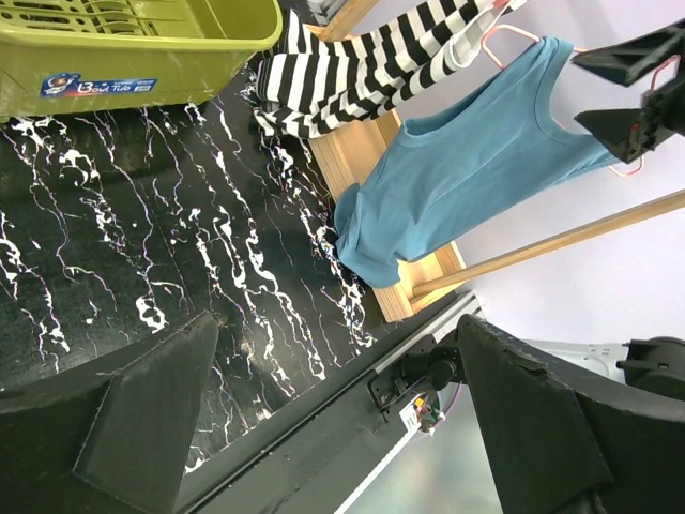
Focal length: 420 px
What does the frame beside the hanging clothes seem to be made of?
Light-coloured wood
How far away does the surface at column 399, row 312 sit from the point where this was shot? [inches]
29 inches.
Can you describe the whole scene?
A black surface with white marble-like veins fills the left side, with a green plastic tub at the top left. To the right, a blue sleeveless top and a black-and-white striped garment hang by a light wooden frame in front of a pale wall. Dark gripper parts and other robot hardware appear along the bottom and right edges.
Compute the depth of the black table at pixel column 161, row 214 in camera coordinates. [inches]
21 inches.
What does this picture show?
A robot's workspace with a dark marbled surface, a green plastic tub, and clothes on hangers beside a wooden frame.
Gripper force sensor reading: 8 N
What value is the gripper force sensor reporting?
8 N
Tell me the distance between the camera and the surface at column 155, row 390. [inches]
4 inches.
